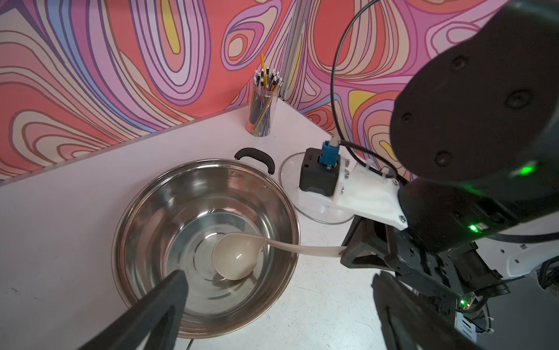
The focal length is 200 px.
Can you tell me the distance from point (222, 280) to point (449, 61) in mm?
398

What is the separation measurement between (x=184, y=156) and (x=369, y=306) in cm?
53.3

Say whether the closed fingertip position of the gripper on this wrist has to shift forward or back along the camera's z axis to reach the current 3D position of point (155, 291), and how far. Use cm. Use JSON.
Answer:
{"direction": "back", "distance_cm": 1.7}

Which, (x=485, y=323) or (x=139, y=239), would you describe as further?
(x=485, y=323)

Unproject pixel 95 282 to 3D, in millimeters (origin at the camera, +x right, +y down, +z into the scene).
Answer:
(-292, 164, 309)

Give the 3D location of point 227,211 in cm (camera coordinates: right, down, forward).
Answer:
(-11.7, 8.1, 43.4)

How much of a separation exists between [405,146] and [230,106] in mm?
732

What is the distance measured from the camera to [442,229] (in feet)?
0.484

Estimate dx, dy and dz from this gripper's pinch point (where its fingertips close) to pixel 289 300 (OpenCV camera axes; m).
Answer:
(0.016, 0.170, 0.264)

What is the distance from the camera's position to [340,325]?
35.3 centimetres

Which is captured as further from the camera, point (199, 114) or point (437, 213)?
point (199, 114)

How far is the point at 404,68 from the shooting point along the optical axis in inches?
22.76

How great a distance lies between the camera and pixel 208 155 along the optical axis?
0.542 m

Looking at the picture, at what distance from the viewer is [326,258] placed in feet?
1.404

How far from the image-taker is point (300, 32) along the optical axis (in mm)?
753

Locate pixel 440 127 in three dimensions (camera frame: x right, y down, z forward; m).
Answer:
(0.071, -0.019, 0.087)

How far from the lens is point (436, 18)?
49.4cm

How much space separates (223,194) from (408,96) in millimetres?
376

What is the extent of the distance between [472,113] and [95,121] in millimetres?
633

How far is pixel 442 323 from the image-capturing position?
6.3 centimetres

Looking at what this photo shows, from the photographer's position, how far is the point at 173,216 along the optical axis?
1.186 ft

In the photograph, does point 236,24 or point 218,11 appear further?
point 236,24

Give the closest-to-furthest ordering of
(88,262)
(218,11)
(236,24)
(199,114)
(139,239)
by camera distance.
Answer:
1. (139,239)
2. (88,262)
3. (218,11)
4. (236,24)
5. (199,114)

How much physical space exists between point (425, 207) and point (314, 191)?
3.38 inches

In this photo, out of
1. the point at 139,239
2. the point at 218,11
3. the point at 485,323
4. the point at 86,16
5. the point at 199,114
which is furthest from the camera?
the point at 199,114

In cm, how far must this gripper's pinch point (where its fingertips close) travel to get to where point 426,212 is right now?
12.9

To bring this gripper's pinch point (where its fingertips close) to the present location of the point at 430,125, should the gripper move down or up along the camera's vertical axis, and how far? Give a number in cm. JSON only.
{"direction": "up", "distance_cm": 7.0}
